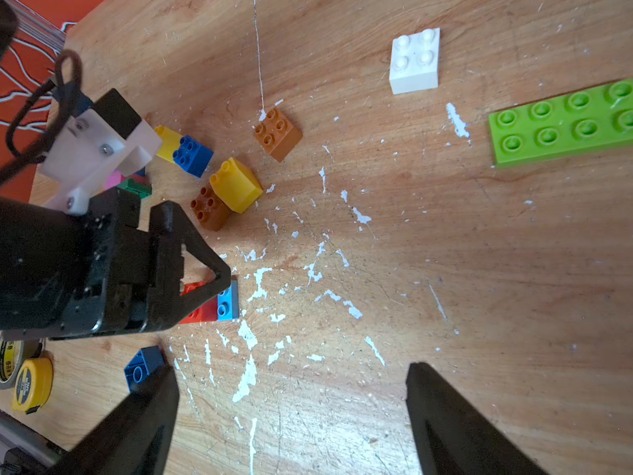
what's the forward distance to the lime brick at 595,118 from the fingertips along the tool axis Still 97 mm.
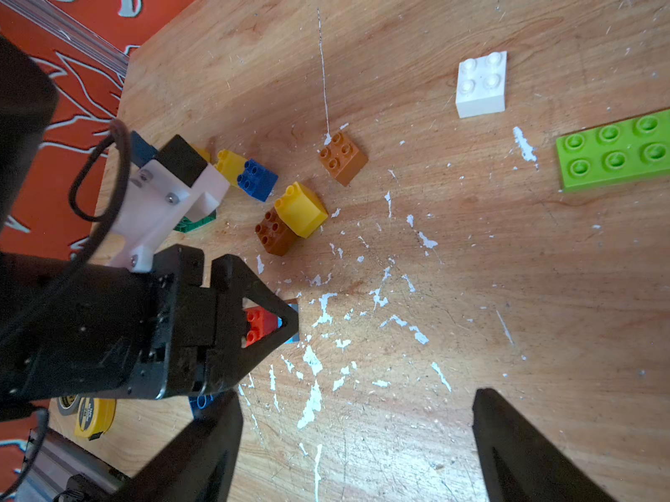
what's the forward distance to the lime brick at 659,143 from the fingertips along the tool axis Still 95 mm.
